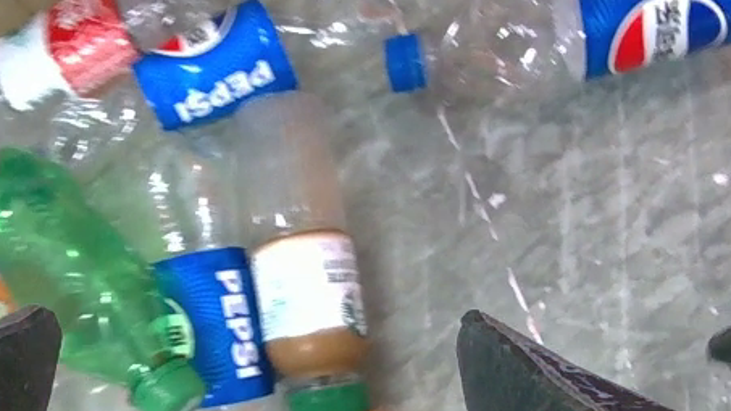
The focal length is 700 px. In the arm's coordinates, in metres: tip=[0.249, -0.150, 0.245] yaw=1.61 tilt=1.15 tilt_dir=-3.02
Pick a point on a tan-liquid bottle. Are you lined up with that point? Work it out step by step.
Tan-liquid bottle: at (302, 250)
Going straight down, the gripper lands at: (342, 377)
Offset right in the picture ≈ -0.018 m
Offset up in the picture ≈ 0.061 m
Picture right, in the arm's axes = (cos(yaw), sin(yaw)) = (cos(1.61), sin(1.61)) = (-0.039, 0.999)
Picture up, in the arm's axes = (-sin(yaw), cos(yaw)) = (-0.999, -0.039)
Move = offset right * picture right + offset up * picture up = -0.018 * (-0.039, 0.999) + 0.061 * (-0.999, -0.039) = (-0.060, -0.020) m
New position = tip + move = (0.249, -0.150) + (-0.060, -0.020) = (0.189, -0.170) m
Length of the move = sqrt((-0.060)^2 + (-0.020)^2) = 0.063 m
Lined up (within 0.02 m)? 0.063 >= 0.02, so no
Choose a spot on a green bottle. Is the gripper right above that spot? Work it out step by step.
Green bottle: at (60, 255)
Going straight down, the gripper lands at: (342, 377)
Offset right in the picture ≈ -0.131 m
Offset up in the picture ≈ 0.055 m
Picture right, in the arm's axes = (cos(yaw), sin(yaw)) = (cos(1.61), sin(1.61)) = (-0.039, 0.999)
Picture up, in the arm's axes = (-sin(yaw), cos(yaw)) = (-0.999, -0.039)
Move = offset right * picture right + offset up * picture up = -0.131 * (-0.039, 0.999) + 0.055 * (-0.999, -0.039) = (-0.050, -0.133) m
New position = tip + move = (0.249, -0.150) + (-0.050, -0.133) = (0.199, -0.283) m
Length of the move = sqrt((-0.050)^2 + (-0.133)^2) = 0.142 m
Lined up (within 0.02 m)? 0.142 >= 0.02, so no
